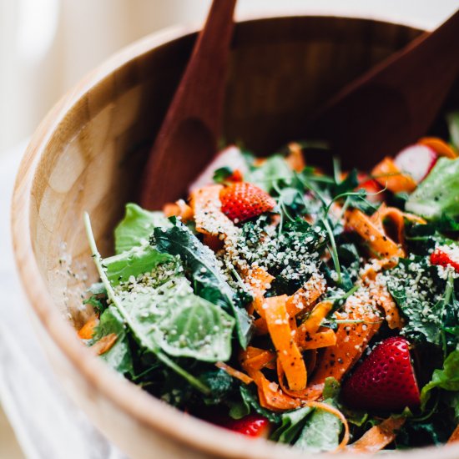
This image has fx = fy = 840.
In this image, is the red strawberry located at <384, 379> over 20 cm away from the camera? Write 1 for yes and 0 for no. 1
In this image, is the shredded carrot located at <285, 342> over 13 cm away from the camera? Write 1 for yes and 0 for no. 1
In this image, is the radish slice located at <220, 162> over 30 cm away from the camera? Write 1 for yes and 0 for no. 1
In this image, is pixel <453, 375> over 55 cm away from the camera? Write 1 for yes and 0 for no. 0
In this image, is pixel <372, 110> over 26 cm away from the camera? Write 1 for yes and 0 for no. 1
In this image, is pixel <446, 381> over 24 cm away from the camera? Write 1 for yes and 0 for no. 1
